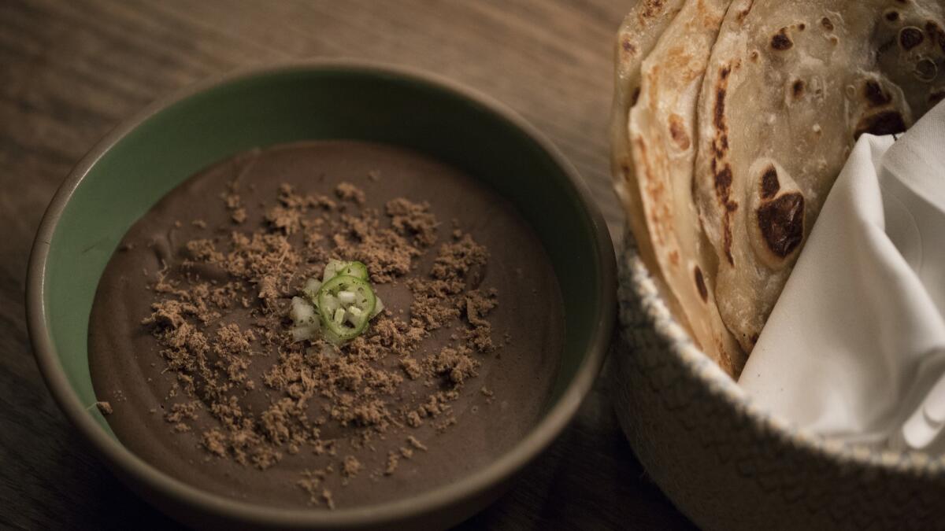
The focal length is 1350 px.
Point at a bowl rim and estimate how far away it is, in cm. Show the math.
Position in the image: (318, 517)
Edge pixels: (30, 333), (611, 328)
Size in pixels = sqrt((611 - 30)**2 + (333 - 328)**2) = 581 px
Actual size ~ 13.7 cm
Depth = focal length * actual size / size in pixels = 1350 * 13.7 / 581 = 31.8 cm
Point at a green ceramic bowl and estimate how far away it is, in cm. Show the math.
Position in the image: (301, 118)
Edge pixels: (31, 259), (608, 236)
Size in pixels = sqrt((608 - 31)**2 + (259 - 236)**2) = 577 px
Actual size ~ 15.8 cm
Depth = focal length * actual size / size in pixels = 1350 * 15.8 / 577 = 37.0 cm
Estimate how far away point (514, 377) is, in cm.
34.9
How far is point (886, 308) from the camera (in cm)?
32.0
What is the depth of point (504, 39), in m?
0.47
